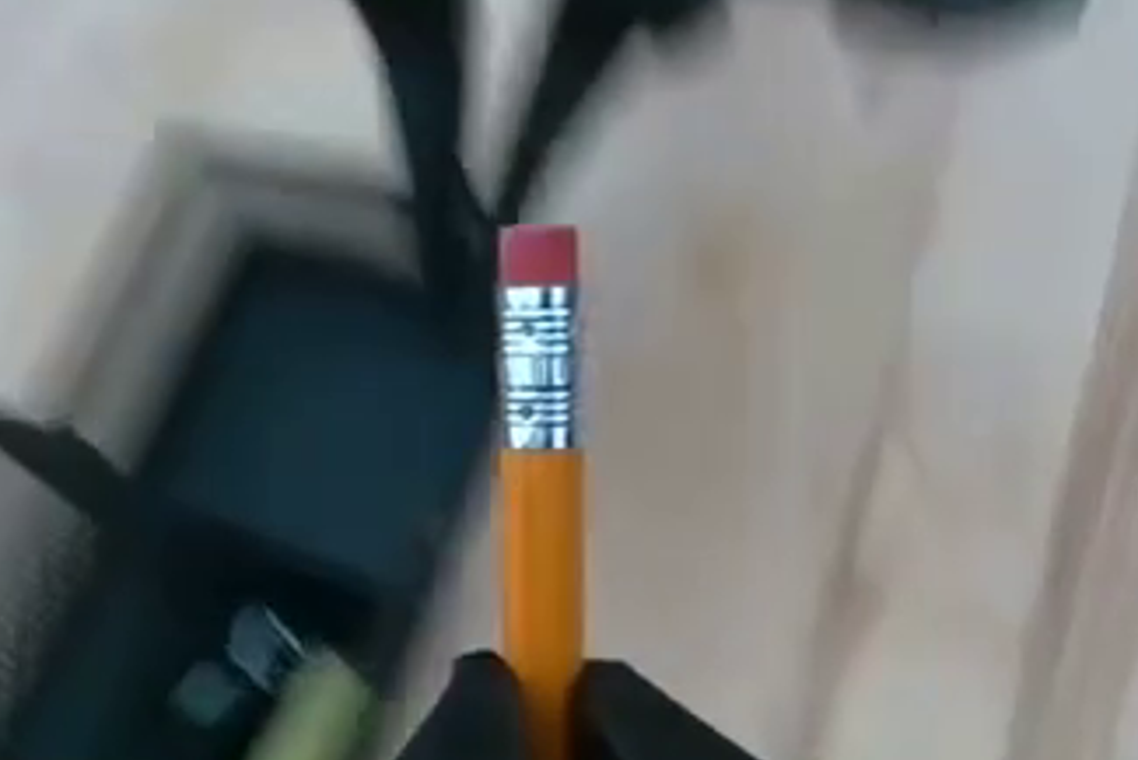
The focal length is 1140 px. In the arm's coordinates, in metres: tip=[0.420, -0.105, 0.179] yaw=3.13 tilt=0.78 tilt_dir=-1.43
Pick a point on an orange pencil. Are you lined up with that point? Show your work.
Orange pencil: pixel (537, 527)
Where the gripper would land, going straight down: (548, 700)
Offset right in the picture ~ 0.001 m
Offset up in the picture ~ 0.010 m
Picture right, in the arm's axes = (cos(yaw), sin(yaw)) = (cos(3.13), sin(3.13)) = (-1.000, 0.012)
Picture up, in the arm's axes = (-sin(yaw), cos(yaw)) = (-0.012, -1.000)
Move = offset right * picture right + offset up * picture up = 0.001 * (-1.000, 0.012) + 0.010 * (-0.012, -1.000) = (-0.001, -0.010) m
Goal = tip + move = (0.420, -0.105) + (-0.001, -0.010) = (0.419, -0.115) m
Distance to move = sqrt((-0.001)**2 + (-0.010)**2) = 0.010 m
Lined up (within 0.02 m)? 0.010 < 0.02, so yes
